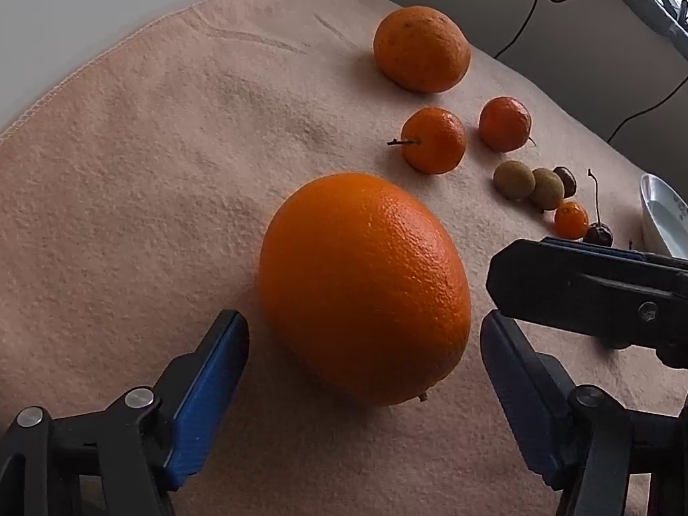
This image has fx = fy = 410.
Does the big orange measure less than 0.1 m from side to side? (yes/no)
yes
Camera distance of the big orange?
~0.099 m
